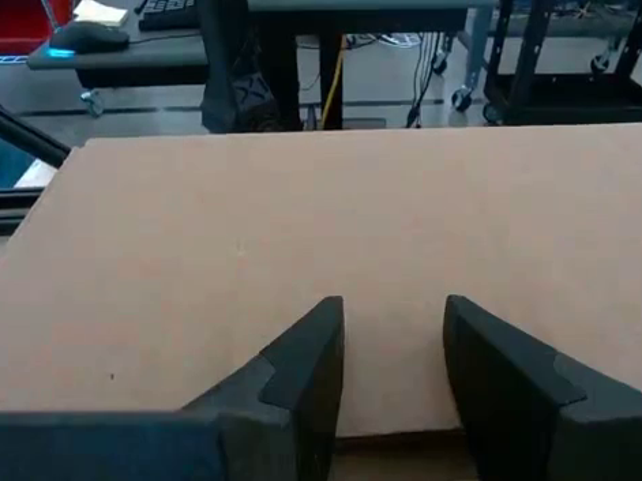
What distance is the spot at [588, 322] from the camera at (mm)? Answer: 105 millimeters.
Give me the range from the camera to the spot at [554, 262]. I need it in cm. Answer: 12 centimeters.
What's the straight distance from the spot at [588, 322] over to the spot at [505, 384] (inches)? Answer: 2 inches.
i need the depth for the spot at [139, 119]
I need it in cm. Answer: 193 centimeters.
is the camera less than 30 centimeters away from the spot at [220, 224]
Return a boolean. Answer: True
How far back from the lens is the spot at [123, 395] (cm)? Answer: 10 centimeters.
